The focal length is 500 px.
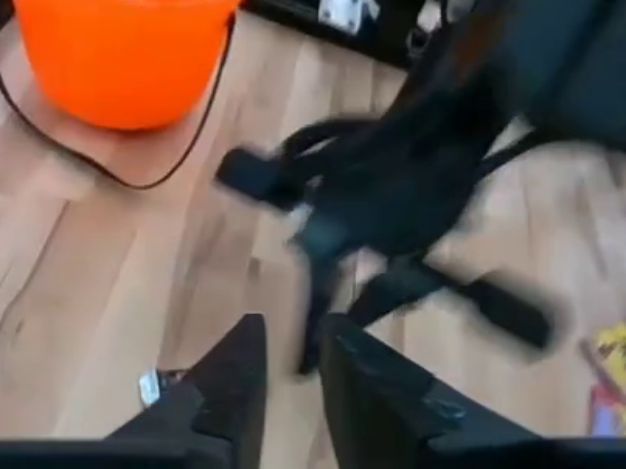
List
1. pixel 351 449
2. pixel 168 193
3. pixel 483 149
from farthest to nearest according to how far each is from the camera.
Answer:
pixel 168 193
pixel 483 149
pixel 351 449

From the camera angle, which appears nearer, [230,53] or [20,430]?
[20,430]

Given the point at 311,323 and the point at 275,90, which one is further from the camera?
the point at 275,90

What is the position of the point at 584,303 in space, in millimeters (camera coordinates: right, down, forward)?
(250, 65, 499)

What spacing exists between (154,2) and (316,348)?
0.235m

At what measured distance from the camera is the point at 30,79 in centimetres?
40.6

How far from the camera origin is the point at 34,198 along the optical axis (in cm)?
34.8

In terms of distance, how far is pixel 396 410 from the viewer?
0.216 ft

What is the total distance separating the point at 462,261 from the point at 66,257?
336 mm

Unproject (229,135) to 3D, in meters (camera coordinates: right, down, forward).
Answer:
(-0.078, -0.090, 0.457)

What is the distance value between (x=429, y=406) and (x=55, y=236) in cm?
33.5

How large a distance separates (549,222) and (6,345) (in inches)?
20.08

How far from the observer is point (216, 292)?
36.1cm

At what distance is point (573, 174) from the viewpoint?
62.1cm

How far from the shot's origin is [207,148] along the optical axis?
0.438 m

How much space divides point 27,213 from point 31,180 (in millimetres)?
30

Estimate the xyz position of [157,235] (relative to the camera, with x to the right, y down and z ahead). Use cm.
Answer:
(-11.8, 0.1, 36.9)

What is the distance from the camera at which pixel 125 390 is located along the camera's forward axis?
0.298 m

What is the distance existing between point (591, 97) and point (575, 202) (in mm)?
437

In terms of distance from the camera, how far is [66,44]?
32.8 centimetres

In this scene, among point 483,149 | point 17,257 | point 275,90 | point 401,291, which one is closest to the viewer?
point 483,149

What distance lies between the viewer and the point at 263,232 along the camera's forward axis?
409mm

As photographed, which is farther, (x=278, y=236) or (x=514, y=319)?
(x=278, y=236)
